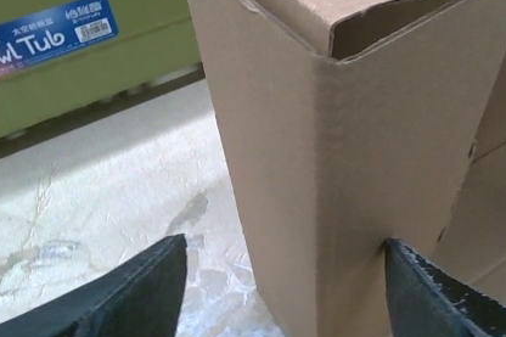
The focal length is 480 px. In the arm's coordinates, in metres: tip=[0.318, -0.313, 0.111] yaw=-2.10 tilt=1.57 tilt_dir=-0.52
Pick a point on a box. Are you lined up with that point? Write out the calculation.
Box: pixel (456, 69)
Where the gripper would land if lowered vertically: (285, 250)
Gap right in the picture ≈ 0.044 m
Gap up in the picture ≈ 0.012 m
Picture right, in the arm's axes = (cos(yaw), sin(yaw)) = (cos(-2.10), sin(-2.10)) = (-0.505, -0.863)
Picture up, in the arm's axes = (-sin(yaw), cos(yaw)) = (0.863, -0.505)
Move = gap right × picture right + gap up × picture up = 0.044 × (-0.505, -0.863) + 0.012 × (0.863, -0.505) = (-0.012, -0.044) m
New position = tip + move = (0.318, -0.313) + (-0.012, -0.044) = (0.306, -0.357) m
Length of the move = √((-0.012)² + (-0.044)²) = 0.046 m
Lined up (within 0.02 m)? 0.046 ≥ 0.02, so no
